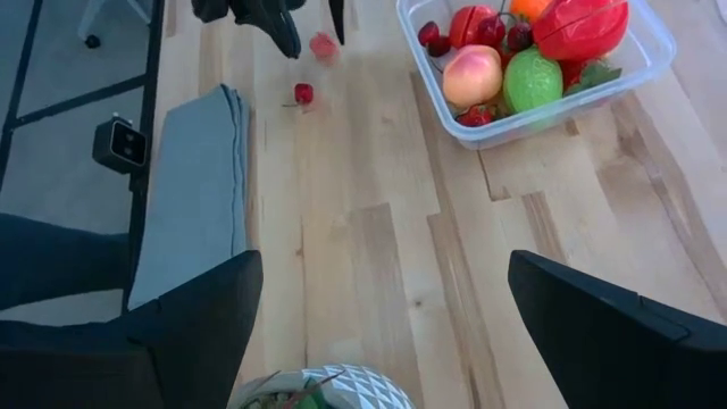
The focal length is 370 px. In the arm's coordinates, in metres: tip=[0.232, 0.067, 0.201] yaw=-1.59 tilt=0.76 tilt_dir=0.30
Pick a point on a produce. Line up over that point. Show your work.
Produce: pixel (534, 75)
Going straight down, the gripper lands at: (450, 314)
Gap right in the picture ≈ 0.084 m
Gap up in the picture ≈ 0.179 m
Picture right, in the arm's axes = (cos(yaw), sin(yaw)) = (cos(-1.59), sin(-1.59)) = (-0.019, -1.000)
Picture up, in the arm's axes = (-sin(yaw), cos(yaw)) = (1.000, -0.019)
Move = gap right × picture right + gap up × picture up = 0.084 × (-0.019, -1.000) + 0.179 × (1.000, -0.019) = (0.177, -0.087) m
New position = tip + move = (0.232, 0.067) + (0.177, -0.087) = (0.409, -0.020) m
Length of the move = √(0.177² + (-0.087)²) = 0.197 m
Already lined up (within 0.02 m)? 0.197 ≥ 0.02, so no
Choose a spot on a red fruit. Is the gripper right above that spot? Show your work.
Red fruit: pixel (427, 35)
Going straight down, the gripper lands at: (450, 314)
Gap right in the picture ≈ 0.000 m
Gap up in the picture ≈ 0.260 m
Picture right, in the arm's axes = (cos(yaw), sin(yaw)) = (cos(-1.59), sin(-1.59)) = (-0.019, -1.000)
Picture up, in the arm's axes = (-sin(yaw), cos(yaw)) = (1.000, -0.019)
Move = gap right × picture right + gap up × picture up = 0.000 × (-0.019, -1.000) + 0.260 × (1.000, -0.019) = (0.260, -0.005) m
New position = tip + move = (0.232, 0.067) + (0.260, -0.005) = (0.492, 0.062) m
Length of the move = √(0.260² + (-0.005)²) = 0.260 m
Lined up (within 0.02 m)? 0.260 ≥ 0.02, so no
